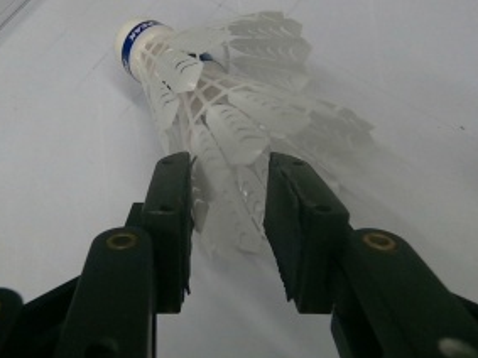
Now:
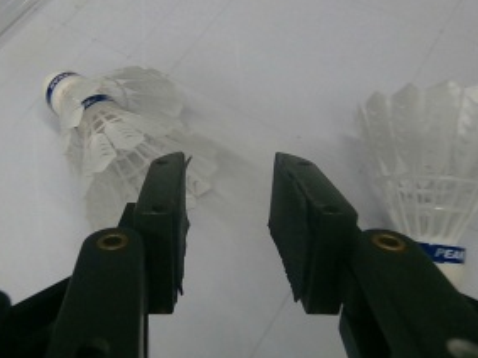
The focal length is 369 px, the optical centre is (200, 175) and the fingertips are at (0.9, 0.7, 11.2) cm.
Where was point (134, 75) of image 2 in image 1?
[253, 28]
